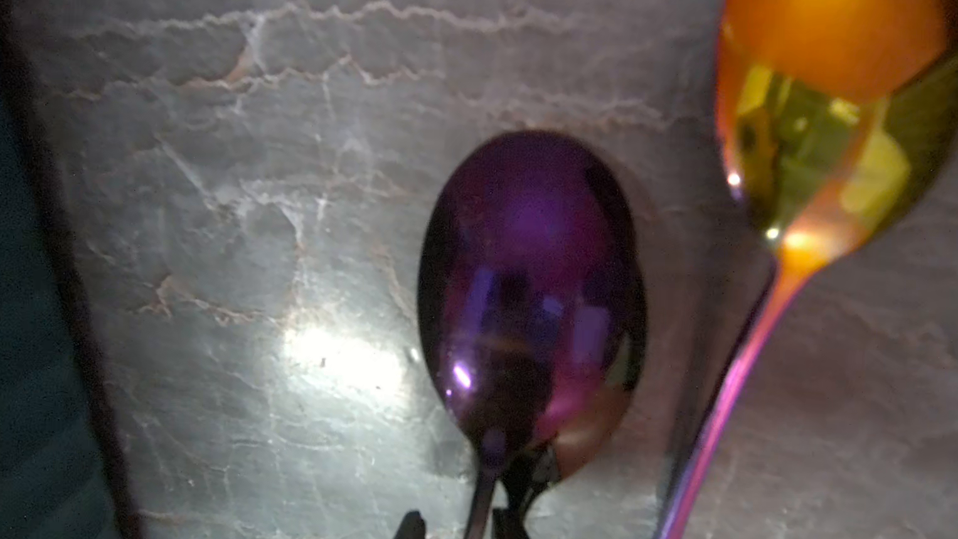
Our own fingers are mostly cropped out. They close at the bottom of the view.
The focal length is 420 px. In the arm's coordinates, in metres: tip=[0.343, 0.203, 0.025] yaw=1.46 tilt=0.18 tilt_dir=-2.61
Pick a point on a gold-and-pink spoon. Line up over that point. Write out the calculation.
Gold-and-pink spoon: at (839, 92)
Spot straight below the gripper: (465, 488)
Error right in the picture ≈ 0.058 m
Error up in the picture ≈ 0.085 m
Picture right, in the arm's axes = (cos(yaw), sin(yaw)) = (cos(1.46), sin(1.46)) = (0.111, 0.994)
Picture up, in the arm's axes = (-sin(yaw), cos(yaw)) = (-0.994, 0.111)
Move = error right × picture right + error up × picture up = 0.058 × (0.111, 0.994) + 0.085 × (-0.994, 0.111) = (-0.078, 0.067) m
Goal = tip + move = (0.343, 0.203) + (-0.078, 0.067) = (0.265, 0.270) m
Length of the move = √((-0.078)² + 0.067²) = 0.103 m
Lined up before the move (within 0.02 m)? 0.103 ≥ 0.02, so no
